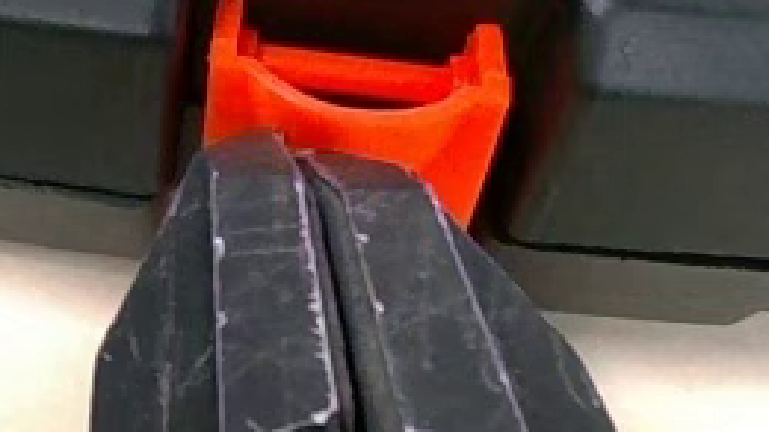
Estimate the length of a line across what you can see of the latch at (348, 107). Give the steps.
True span ≈ 2.5 cm
Edges: (205, 90), (504, 127)
Span in the image = sqrt((504 - 205)^2 + (127 - 90)^2) = 301 px
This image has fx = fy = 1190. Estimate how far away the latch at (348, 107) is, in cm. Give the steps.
Distance = focal length * true span / span in the image = 1190 * 2.5 / 301 = 9.9 cm
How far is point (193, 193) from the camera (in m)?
0.08
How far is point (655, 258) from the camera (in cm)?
12.0
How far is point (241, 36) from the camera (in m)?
0.10
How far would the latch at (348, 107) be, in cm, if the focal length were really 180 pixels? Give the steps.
Distance = focal length * true span / span in the image = 180 * 2.5 / 301 = 1.5 cm
